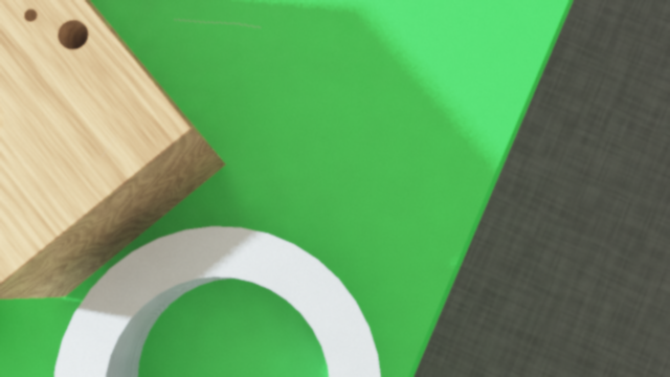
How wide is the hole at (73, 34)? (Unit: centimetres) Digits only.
1.0
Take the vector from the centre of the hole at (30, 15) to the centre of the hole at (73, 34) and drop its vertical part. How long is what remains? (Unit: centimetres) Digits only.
1.5
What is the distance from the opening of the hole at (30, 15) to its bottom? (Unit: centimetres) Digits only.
0.4
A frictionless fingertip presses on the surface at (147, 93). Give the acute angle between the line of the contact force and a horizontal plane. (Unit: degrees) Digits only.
90
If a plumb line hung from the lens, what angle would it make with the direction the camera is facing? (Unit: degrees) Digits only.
7
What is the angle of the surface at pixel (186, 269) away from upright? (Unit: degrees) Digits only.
90
